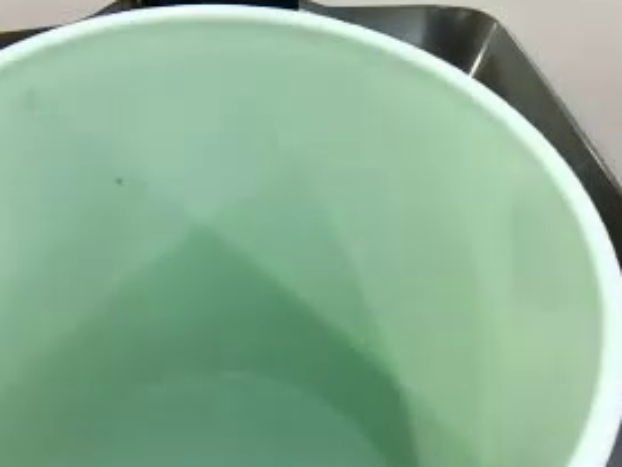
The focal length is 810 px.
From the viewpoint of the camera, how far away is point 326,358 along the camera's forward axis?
0.15m

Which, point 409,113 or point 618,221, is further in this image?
point 618,221

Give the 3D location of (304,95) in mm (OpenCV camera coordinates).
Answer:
(-1, -22, 127)

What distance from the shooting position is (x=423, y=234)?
128 mm

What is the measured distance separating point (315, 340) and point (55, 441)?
54 millimetres

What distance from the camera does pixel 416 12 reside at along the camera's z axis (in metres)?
0.39

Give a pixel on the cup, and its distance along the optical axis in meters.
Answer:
[214, 378], 0.163 meters

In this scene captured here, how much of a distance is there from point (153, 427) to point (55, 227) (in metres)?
0.06

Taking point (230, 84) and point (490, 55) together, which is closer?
point (230, 84)

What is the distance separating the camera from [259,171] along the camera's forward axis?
13.6 centimetres

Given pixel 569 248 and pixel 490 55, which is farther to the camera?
pixel 490 55

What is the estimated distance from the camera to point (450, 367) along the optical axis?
13.1cm

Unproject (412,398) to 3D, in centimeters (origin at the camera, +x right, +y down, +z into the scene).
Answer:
(1.8, 2.9, 14.2)

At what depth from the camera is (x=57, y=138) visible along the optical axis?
4.82 inches

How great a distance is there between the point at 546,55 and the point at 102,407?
1.129ft

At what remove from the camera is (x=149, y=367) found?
0.516 feet

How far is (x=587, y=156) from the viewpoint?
321mm

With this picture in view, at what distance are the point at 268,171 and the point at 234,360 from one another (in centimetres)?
4.4
